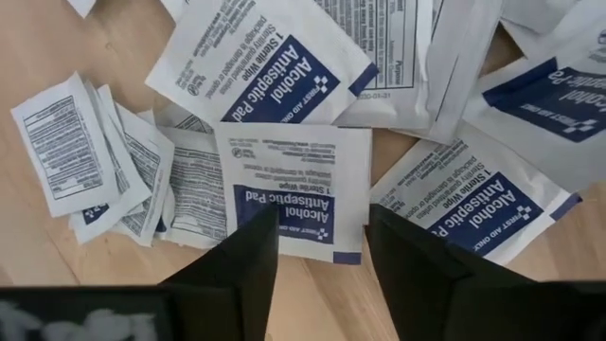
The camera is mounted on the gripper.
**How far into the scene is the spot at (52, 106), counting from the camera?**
That's 12.4 cm.

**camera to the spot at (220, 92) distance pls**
Roughly 10.2 cm from the viewpoint.

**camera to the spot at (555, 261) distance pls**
Looks like 10.0 cm.

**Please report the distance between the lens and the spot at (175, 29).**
Roughly 10.1 cm from the viewpoint.

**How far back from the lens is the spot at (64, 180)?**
That's 13.1 cm.

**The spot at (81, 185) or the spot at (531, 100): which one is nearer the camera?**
The spot at (531, 100) is closer to the camera.

